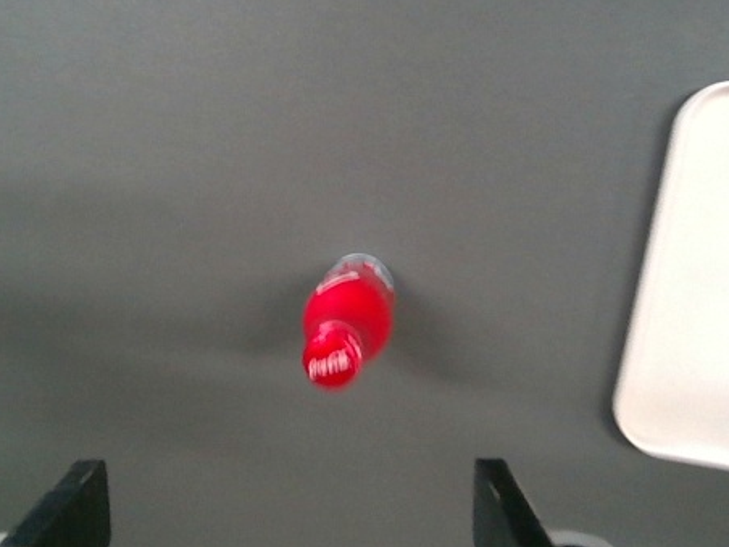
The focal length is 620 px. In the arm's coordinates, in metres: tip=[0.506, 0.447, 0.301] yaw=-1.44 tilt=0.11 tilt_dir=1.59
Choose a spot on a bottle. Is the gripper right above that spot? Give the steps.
Bottle: pixel (345, 320)
Where the gripper would land: (336, 336)
Offset right in the picture: about 0.003 m
Offset up in the picture: about 0.002 m
Picture right, in the arm's axes = (cos(yaw), sin(yaw)) = (cos(-1.44), sin(-1.44)) = (0.130, -0.991)
Picture up, in the arm's axes = (-sin(yaw), cos(yaw)) = (0.991, 0.130)
Move = offset right * picture right + offset up * picture up = 0.003 * (0.130, -0.991) + 0.002 * (0.991, 0.130) = (0.002, -0.003) m
Target = tip + move = (0.506, 0.447) + (0.002, -0.003) = (0.508, 0.444) m
Distance to move = sqrt(0.002^2 + (-0.003)^2) = 0.004 m
Lined up (within 0.02 m)? 0.004 < 0.02, so yes
